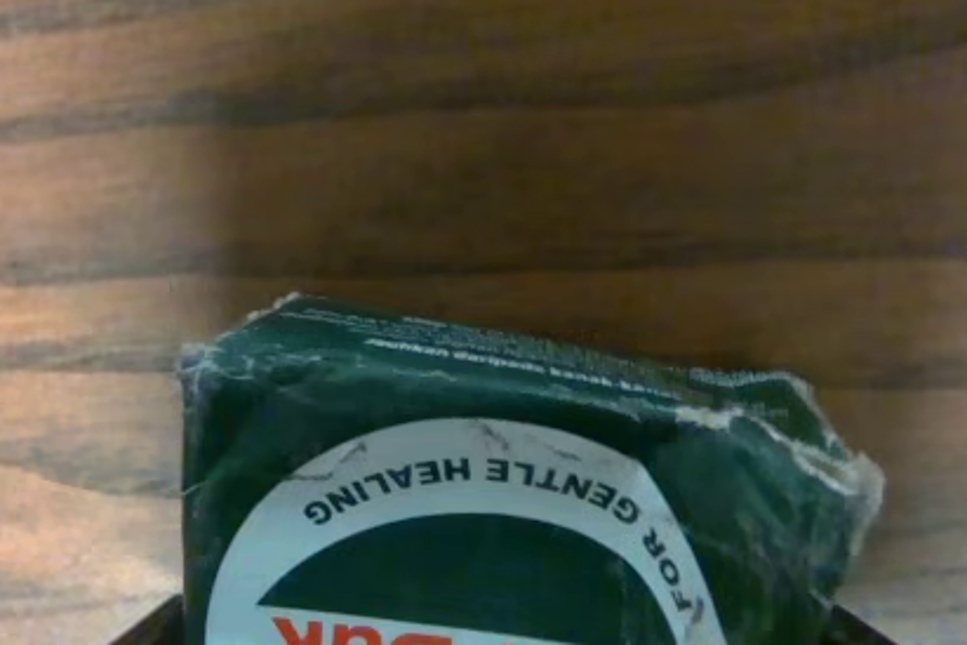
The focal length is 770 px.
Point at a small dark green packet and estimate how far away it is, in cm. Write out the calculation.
Location: (523, 528)
Edges: (184, 548), (857, 548)
Size in the image = 857 - 184 = 673 px
True size ≈ 6.3 cm
Distance from the camera = focal length · true size / size in the image = 770 · 6.3 / 673 = 7.2 cm
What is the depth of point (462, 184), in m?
0.087
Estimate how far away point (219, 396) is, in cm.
6.9
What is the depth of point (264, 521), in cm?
7.0
